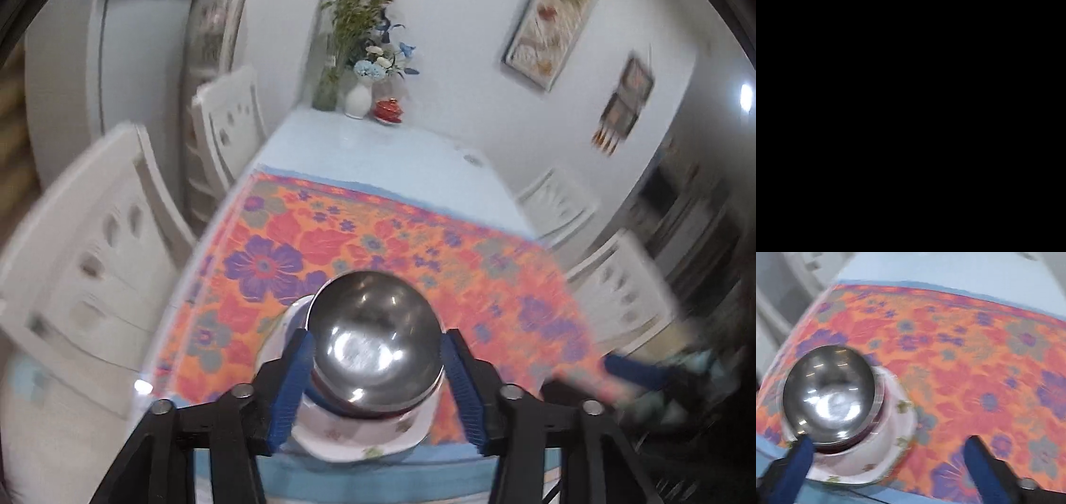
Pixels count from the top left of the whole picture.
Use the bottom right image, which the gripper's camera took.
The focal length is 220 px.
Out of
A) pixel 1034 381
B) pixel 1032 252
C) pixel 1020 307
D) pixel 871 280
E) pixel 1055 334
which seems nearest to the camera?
pixel 1034 381

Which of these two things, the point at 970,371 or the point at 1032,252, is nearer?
the point at 970,371

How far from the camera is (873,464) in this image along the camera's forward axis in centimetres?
27.4

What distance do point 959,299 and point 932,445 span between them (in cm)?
37.5

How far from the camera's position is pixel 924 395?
375mm

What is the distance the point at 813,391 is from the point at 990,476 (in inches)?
9.36

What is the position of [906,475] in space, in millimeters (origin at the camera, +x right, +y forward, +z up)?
(-4, 296, -139)

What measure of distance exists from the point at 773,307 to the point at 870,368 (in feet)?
3.79

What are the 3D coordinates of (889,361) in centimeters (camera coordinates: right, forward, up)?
(-4.0, 41.4, 3.0)

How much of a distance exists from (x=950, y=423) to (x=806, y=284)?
58.8 cm

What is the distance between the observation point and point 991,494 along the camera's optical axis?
81mm

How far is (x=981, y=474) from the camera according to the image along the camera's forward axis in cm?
9.3

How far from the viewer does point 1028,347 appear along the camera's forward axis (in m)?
0.45

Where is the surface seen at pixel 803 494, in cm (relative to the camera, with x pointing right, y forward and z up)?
(-15.6, 27.2, -17.7)

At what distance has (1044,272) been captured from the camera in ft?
2.31

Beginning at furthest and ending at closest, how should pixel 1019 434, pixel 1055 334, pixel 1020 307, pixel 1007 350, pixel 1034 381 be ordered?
pixel 1020 307 > pixel 1055 334 > pixel 1007 350 > pixel 1034 381 > pixel 1019 434

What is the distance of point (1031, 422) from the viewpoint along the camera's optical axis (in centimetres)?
34.5

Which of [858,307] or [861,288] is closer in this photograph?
[858,307]

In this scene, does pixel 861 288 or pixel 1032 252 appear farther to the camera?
pixel 1032 252

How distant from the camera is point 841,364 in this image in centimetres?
25.7

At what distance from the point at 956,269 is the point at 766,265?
0.96 m

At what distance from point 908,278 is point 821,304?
258 mm

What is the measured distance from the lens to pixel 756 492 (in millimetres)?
62
